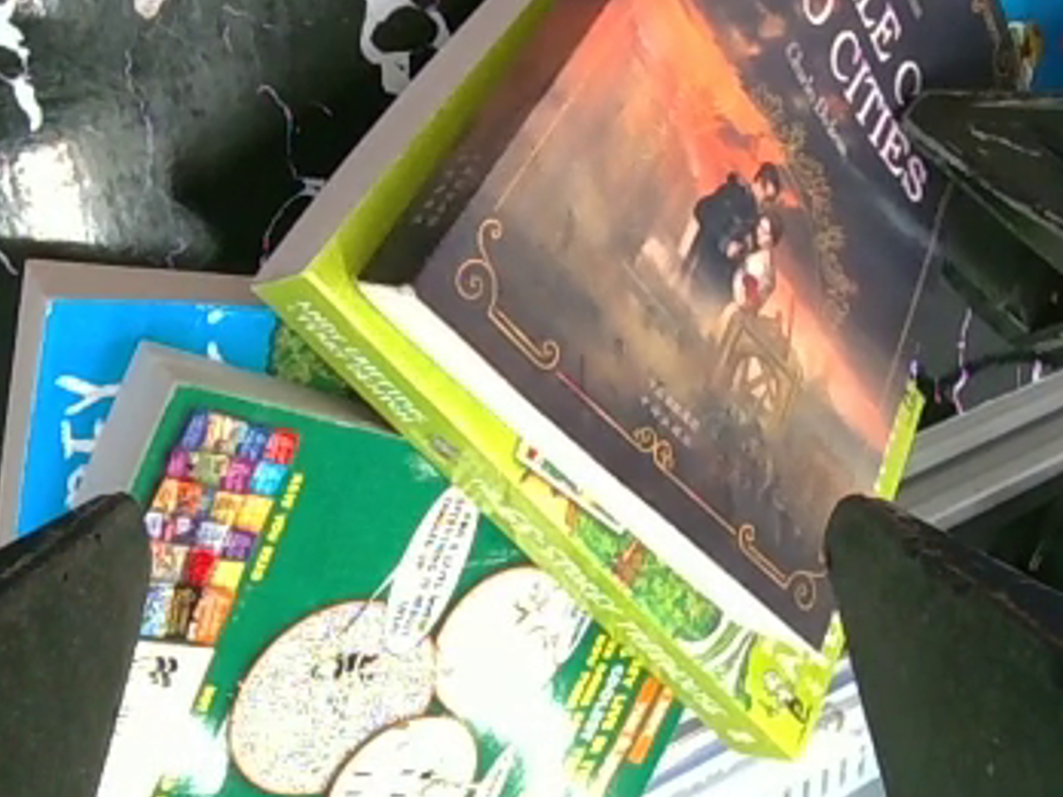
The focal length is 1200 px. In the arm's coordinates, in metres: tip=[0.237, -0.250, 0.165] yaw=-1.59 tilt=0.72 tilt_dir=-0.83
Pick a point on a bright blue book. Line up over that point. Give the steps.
Bright blue book: pixel (90, 316)
Going straight down, the gripper lands at: (133, 225)
Gap right in the picture ≈ -0.018 m
Gap up in the picture ≈ -0.010 m
Picture right, in the arm's axes = (cos(yaw), sin(yaw)) = (cos(-1.59), sin(-1.59)) = (-0.019, -1.000)
Picture up, in the arm's axes = (-sin(yaw), cos(yaw)) = (1.000, -0.019)
Move = gap right × picture right + gap up × picture up = -0.018 × (-0.019, -1.000) + (-0.010) × (1.000, -0.019) = (-0.010, 0.018) m
Goal = tip + move = (0.237, -0.250) + (-0.010, 0.018) = (0.227, -0.232) m
Distance to move = √((-0.010)² + 0.018²) = 0.021 m
Already lined up (within 0.02 m)? 0.021 ≥ 0.02, so no
